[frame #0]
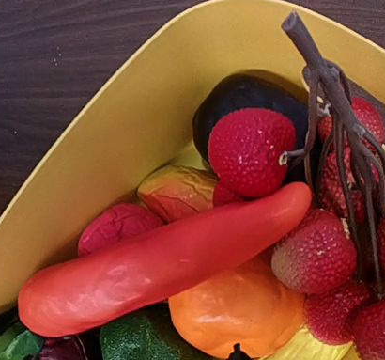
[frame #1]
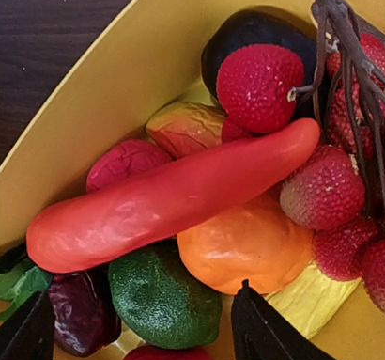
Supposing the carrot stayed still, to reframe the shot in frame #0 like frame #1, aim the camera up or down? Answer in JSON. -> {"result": "down"}
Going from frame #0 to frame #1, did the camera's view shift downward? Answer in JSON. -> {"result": "yes"}
